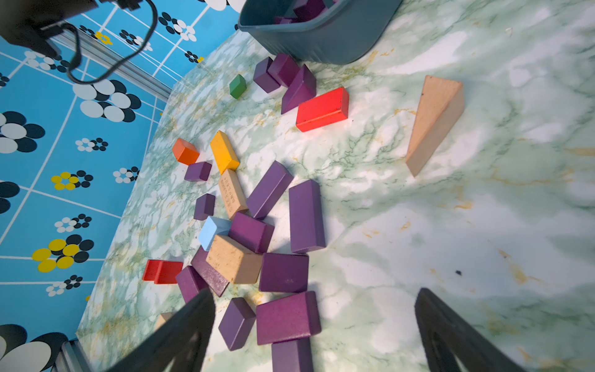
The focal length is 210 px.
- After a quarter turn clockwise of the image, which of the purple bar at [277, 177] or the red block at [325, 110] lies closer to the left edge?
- The purple bar
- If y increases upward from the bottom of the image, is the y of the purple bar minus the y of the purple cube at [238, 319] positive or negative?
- Positive
